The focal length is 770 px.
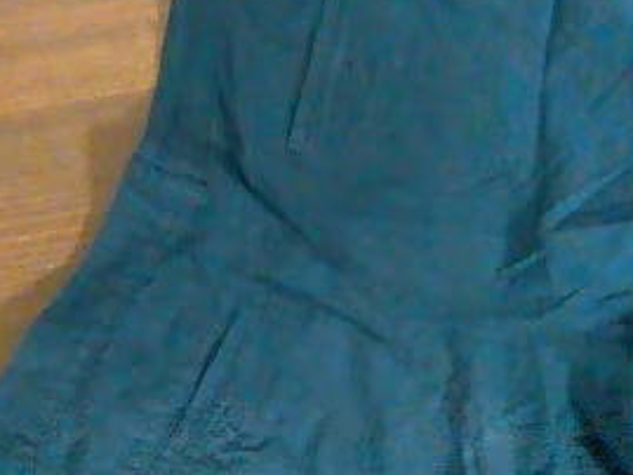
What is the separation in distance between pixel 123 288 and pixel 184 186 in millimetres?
70

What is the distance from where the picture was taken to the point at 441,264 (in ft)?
1.524

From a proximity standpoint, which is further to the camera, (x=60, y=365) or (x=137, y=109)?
(x=137, y=109)

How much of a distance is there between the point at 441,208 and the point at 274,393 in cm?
15.2

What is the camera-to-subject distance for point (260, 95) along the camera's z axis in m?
0.477

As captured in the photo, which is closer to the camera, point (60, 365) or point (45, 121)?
point (60, 365)

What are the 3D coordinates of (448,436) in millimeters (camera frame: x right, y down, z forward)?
(74, 114, 438)

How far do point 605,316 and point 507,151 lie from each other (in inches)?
4.57

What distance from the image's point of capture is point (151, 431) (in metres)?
0.410

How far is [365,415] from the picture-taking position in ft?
1.431

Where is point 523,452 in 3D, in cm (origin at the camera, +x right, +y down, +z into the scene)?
(11.6, 12.2, 43.4)

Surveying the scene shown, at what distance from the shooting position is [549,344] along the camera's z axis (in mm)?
453

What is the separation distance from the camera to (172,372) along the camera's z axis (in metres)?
0.424

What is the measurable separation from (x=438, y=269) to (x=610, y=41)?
18.7 cm

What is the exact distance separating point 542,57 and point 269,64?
0.174 m

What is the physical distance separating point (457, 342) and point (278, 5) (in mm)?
239

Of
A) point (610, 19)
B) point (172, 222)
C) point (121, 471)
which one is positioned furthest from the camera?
point (610, 19)

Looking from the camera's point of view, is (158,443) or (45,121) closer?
(158,443)

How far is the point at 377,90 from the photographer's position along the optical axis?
0.493m

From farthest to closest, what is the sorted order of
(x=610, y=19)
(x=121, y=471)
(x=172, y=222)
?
1. (x=610, y=19)
2. (x=172, y=222)
3. (x=121, y=471)

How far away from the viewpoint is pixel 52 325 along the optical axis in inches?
16.21

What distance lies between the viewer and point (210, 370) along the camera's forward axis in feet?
1.402

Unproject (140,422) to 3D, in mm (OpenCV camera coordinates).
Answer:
(-98, 102, 410)
